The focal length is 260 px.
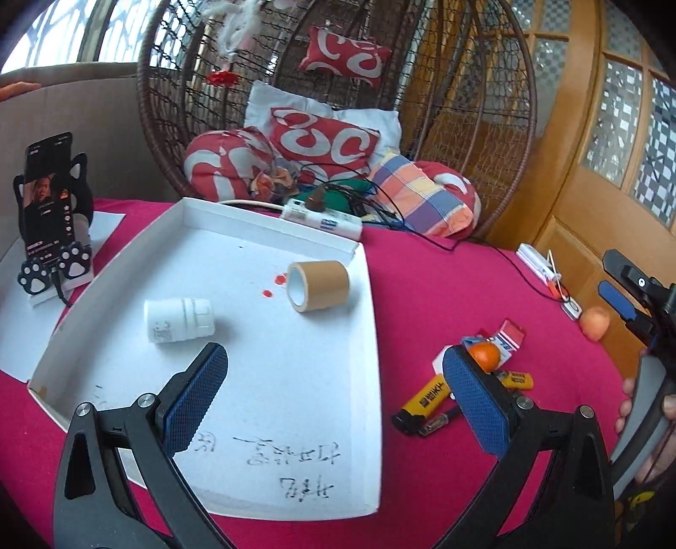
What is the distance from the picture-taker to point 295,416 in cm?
17.7

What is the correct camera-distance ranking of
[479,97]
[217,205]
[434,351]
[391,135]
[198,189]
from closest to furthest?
[434,351], [217,205], [198,189], [479,97], [391,135]

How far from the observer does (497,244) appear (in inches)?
29.17

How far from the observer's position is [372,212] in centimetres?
64.5

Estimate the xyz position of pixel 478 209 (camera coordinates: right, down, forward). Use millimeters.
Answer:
(343, -160, 539)

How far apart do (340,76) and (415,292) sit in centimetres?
91.7

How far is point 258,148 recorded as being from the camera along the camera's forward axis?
523mm

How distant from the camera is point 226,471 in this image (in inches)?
5.00

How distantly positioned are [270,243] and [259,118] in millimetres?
591

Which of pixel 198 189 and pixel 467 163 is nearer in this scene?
pixel 198 189

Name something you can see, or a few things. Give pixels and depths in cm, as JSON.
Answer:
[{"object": "yellow lighter", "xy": [423, 403], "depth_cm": 20.4}, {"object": "shallow white cardboard tray", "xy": [296, 444], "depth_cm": 16.0}, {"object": "white plastic bottle", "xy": [180, 320], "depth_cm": 17.3}, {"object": "small red-and-white box", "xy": [511, 336], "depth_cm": 25.2}, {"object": "magenta felt-like cloth", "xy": [423, 275], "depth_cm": 39.8}]

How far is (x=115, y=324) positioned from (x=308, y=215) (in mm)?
302

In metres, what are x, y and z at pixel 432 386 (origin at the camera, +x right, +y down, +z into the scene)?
(0.094, 0.106, 0.221)

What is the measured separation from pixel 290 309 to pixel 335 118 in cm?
84.9

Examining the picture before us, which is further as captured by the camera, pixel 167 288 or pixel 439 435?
pixel 167 288

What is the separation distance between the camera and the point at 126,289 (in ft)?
0.648

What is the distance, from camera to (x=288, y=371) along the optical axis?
0.680ft

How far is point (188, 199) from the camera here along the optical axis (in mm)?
295
